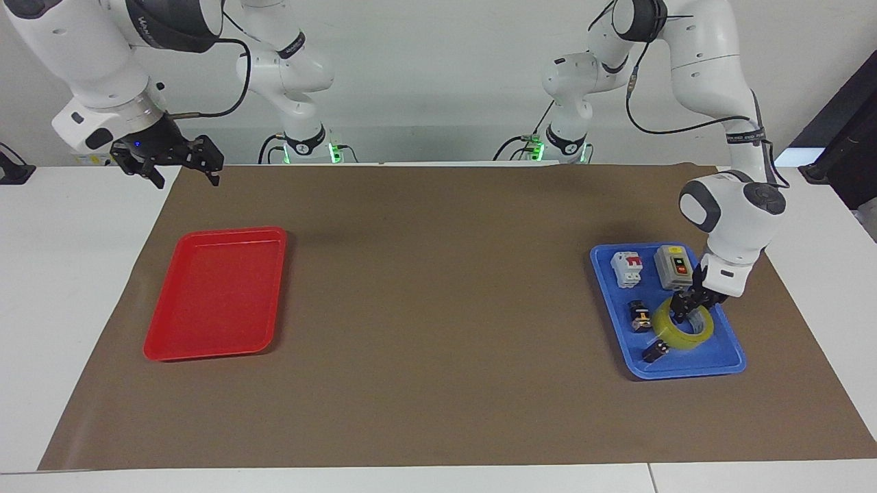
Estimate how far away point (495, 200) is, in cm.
117.2
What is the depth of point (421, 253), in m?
1.062
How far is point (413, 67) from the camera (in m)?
1.666
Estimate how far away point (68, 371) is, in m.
0.867
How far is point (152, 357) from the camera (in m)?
0.865
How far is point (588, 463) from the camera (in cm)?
78.7
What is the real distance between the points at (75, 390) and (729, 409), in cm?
132.0
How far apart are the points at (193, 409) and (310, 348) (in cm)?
24.3
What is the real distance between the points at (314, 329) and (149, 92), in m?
0.555
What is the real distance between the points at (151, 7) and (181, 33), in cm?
3.7
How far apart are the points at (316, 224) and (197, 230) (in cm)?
29.0
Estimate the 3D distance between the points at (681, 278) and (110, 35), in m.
1.106
